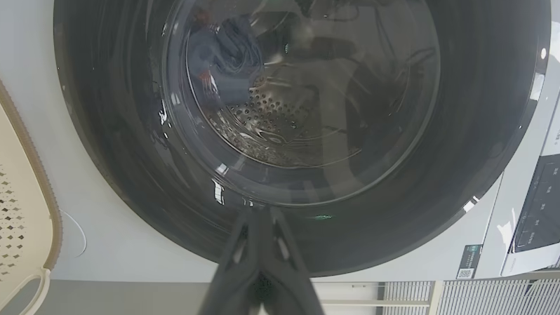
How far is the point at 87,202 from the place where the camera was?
46.5 centimetres

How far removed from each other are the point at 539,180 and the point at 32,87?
614mm

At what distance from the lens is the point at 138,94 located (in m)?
0.37

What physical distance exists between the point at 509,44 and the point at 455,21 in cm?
5.1

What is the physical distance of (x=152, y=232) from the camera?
1.584 feet

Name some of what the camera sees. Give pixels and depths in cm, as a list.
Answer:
- drum (277,114): 41.1 cm

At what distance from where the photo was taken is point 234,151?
43.6 cm

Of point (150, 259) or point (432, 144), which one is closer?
point (432, 144)

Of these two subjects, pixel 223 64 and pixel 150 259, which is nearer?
pixel 223 64

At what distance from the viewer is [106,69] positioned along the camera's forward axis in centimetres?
35.1

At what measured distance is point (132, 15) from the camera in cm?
33.4

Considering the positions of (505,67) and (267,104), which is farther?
(267,104)

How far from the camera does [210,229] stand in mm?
428

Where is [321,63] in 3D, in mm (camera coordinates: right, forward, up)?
(46, 381, 101)

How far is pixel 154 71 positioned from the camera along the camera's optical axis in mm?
371

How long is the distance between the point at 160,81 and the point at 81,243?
0.30 meters

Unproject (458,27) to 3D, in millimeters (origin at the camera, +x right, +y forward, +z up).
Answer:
(167, 327, 121)

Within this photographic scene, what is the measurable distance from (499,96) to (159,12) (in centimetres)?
34.1
